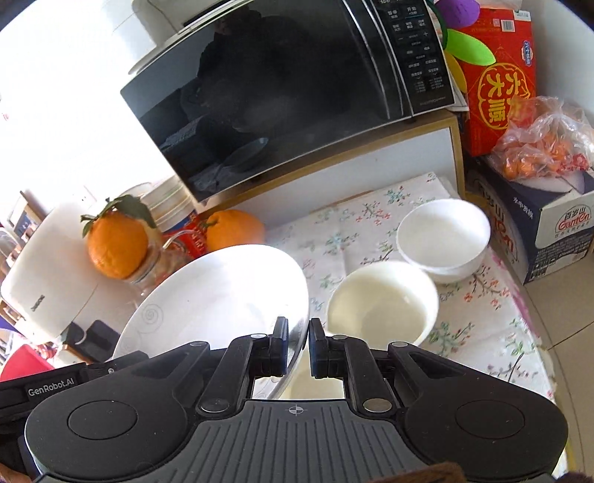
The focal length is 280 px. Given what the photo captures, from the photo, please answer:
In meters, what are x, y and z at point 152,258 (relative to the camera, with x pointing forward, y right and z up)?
(0.387, -0.224, 0.000)

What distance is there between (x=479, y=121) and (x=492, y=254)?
387 millimetres

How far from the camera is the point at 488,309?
0.243 m

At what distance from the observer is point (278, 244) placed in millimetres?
478

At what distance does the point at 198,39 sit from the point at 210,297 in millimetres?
333

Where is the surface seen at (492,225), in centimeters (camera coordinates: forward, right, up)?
(60.8, 52.5, 8.6)

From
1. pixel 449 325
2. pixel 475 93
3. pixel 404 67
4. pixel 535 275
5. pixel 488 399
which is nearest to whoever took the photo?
pixel 488 399

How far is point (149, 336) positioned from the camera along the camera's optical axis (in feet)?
0.608

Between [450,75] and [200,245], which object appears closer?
[450,75]

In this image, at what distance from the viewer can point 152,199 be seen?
425 mm

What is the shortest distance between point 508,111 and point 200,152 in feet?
2.153

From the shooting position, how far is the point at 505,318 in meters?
0.226

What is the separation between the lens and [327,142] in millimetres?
383

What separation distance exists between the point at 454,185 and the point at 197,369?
0.554m

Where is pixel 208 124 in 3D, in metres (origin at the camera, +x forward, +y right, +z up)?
(0.359, -0.131, 0.196)

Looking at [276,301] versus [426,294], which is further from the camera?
[426,294]

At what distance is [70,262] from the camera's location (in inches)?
13.68

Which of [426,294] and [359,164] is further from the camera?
[359,164]

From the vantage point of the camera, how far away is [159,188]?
42.9 centimetres

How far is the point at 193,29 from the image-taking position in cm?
25.7

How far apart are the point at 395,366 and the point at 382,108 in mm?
373

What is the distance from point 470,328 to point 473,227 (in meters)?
0.121

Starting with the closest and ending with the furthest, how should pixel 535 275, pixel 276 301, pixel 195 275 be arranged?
pixel 276 301, pixel 195 275, pixel 535 275
